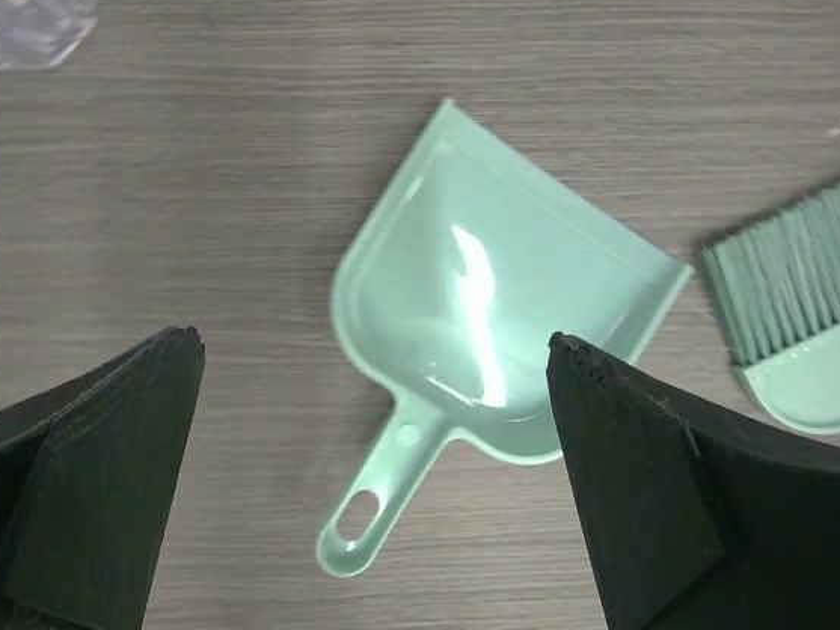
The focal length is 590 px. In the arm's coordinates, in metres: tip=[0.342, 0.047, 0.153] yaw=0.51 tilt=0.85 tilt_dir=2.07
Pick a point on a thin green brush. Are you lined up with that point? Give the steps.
Thin green brush: at (787, 279)
Spot straight below the gripper: (376, 302)
Error right in the image ≈ 0.205 m
Error up in the image ≈ 0.010 m
Image right, in the arm's axes = (cos(yaw), sin(yaw)) = (cos(0.51), sin(0.51)) = (0.873, 0.488)
Image up, in the arm's axes = (-sin(yaw), cos(yaw)) = (-0.488, 0.873)
Move = error right × image right + error up × image up = 0.205 × (0.873, 0.488) + 0.010 × (-0.488, 0.873) = (0.174, 0.109) m
Goal = tip + move = (0.342, 0.047) + (0.174, 0.109) = (0.516, 0.156) m
Distance to move = √(0.174² + 0.109²) = 0.205 m
Lined up (within 0.02 m)? 0.205 ≥ 0.02, so no
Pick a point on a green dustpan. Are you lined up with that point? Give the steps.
Green dustpan: at (475, 259)
Spot straight below the gripper: (376, 302)
Error right in the image ≈ 0.049 m
Error up in the image ≈ 0.020 m
Image right, in the arm's axes = (cos(yaw), sin(yaw)) = (cos(0.51), sin(0.51)) = (0.873, 0.488)
Image up, in the arm's axes = (-sin(yaw), cos(yaw)) = (-0.488, 0.873)
Move = error right × image right + error up × image up = 0.049 × (0.873, 0.488) + 0.020 × (-0.488, 0.873) = (0.033, 0.041) m
Goal = tip + move = (0.342, 0.047) + (0.033, 0.041) = (0.375, 0.088) m
Distance to move = √(0.033² + 0.041²) = 0.053 m
Lined up (within 0.02 m)? 0.053 ≥ 0.02, so no
